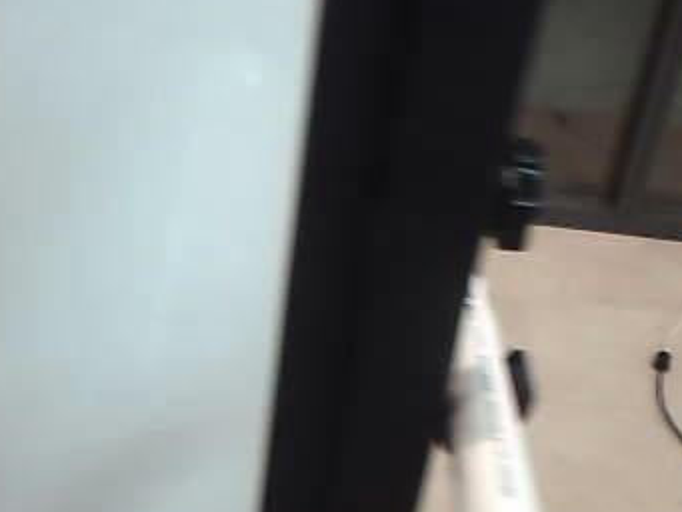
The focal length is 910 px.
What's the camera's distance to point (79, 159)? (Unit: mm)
about 176 mm
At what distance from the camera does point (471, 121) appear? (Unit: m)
about 0.153 m
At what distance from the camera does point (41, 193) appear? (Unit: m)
about 0.180 m
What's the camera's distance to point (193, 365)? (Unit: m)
about 0.202 m
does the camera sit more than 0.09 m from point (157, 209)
yes
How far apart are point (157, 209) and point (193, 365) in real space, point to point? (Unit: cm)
about 3.9 cm
